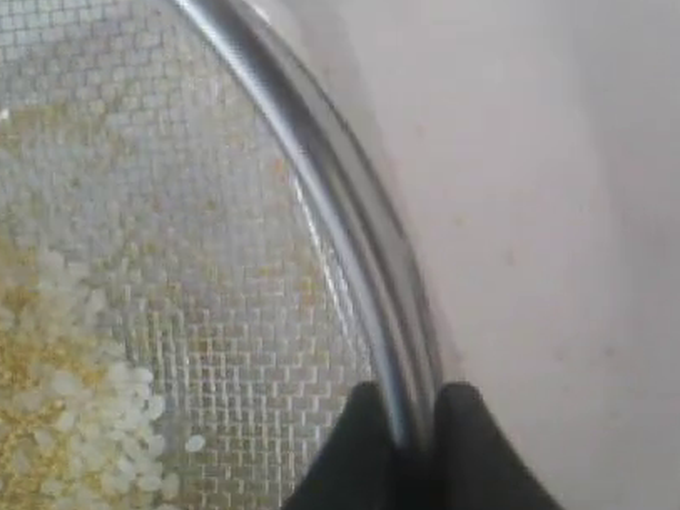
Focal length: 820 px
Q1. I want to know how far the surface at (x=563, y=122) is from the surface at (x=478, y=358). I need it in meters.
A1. It's about 0.058 meters.

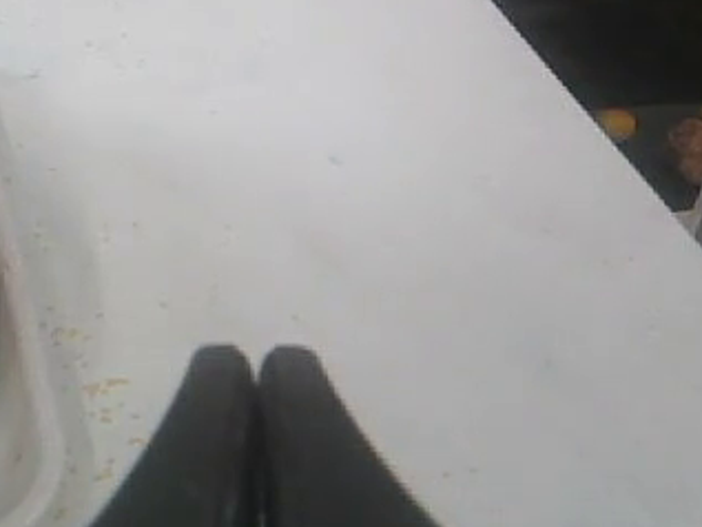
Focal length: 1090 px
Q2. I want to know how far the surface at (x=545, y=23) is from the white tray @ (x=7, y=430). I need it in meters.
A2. It's about 1.555 meters.

